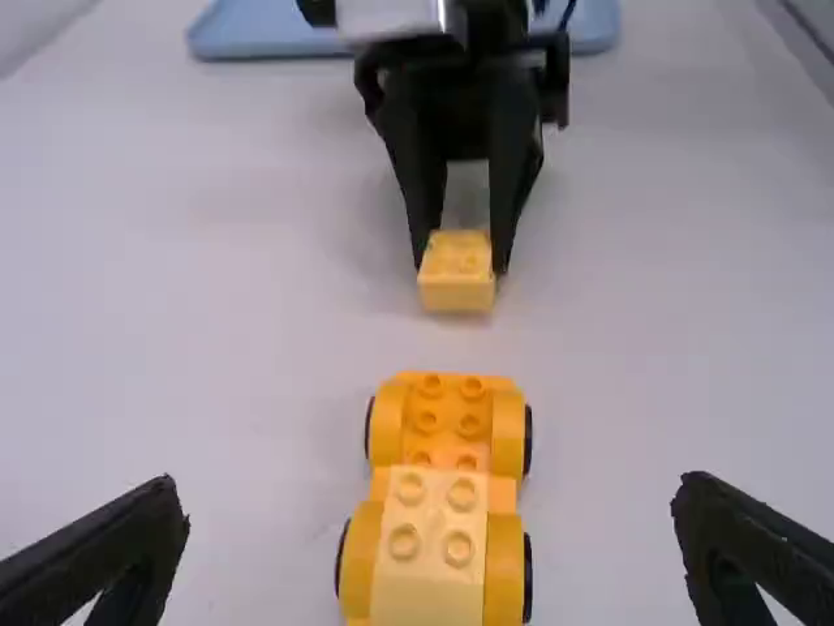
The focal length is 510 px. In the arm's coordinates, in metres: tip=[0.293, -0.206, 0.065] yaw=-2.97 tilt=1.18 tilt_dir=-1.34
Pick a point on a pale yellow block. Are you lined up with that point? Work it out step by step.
Pale yellow block: at (430, 540)
Where the gripper would land if lowered straight down: (459, 586)
Gap right in the image ≈ -0.008 m
Gap up in the image ≈ 0.013 m
Image right, in the arm's axes = (cos(yaw), sin(yaw)) = (cos(-2.97), sin(-2.97)) = (-0.985, -0.171)
Image up, in the arm's axes = (-sin(yaw), cos(yaw)) = (0.171, -0.985)
Move = gap right · image right + gap up · image up = -0.008 · (-0.985, -0.171) + 0.013 · (0.171, -0.985) = (0.010, -0.011) m
Goal = tip + move = (0.293, -0.206) + (0.010, -0.011) = (0.303, -0.217) m
Length of the move = √(0.010² + (-0.011)²) = 0.015 m
Lined up (within 0.02 m)? 0.015 < 0.02, so yes
